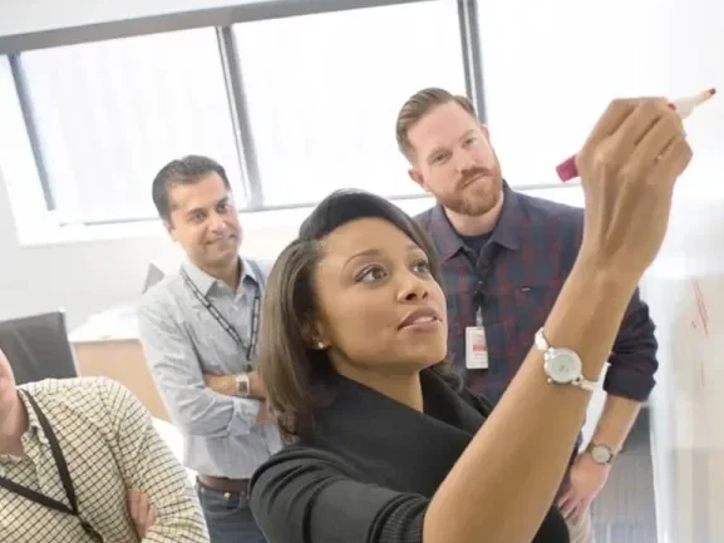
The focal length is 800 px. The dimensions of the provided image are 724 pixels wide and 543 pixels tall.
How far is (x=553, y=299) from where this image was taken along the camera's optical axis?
5.23 ft

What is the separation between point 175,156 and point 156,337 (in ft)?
7.57

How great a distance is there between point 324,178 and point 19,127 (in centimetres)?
169

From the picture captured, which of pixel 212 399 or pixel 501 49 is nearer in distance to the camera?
pixel 212 399

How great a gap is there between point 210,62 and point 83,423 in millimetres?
2779

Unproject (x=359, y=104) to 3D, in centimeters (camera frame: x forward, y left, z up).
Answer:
(391, 1, 82)

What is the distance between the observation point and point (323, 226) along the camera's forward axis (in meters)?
1.12

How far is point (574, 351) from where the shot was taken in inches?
27.1

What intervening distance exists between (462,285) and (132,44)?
2.97 meters

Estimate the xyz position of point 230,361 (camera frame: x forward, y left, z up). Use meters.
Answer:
(2.07, 0.34, -0.24)

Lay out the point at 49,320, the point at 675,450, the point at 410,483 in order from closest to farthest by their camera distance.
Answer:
the point at 410,483, the point at 675,450, the point at 49,320

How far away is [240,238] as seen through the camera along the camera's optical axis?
2.16 m

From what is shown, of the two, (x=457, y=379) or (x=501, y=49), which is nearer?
(x=457, y=379)

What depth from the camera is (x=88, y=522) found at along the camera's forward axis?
153 cm

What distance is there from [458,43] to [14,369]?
93.7 inches

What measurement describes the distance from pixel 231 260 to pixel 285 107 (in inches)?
80.7

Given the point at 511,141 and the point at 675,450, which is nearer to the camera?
the point at 675,450

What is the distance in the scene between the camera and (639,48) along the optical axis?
2751mm

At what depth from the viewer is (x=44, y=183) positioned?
14.5ft

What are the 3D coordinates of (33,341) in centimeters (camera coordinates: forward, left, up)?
(280, 117, -25)

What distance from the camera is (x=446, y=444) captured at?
1030 millimetres

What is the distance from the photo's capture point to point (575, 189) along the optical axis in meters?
3.55

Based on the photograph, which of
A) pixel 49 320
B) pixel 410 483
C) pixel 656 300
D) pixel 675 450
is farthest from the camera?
pixel 49 320
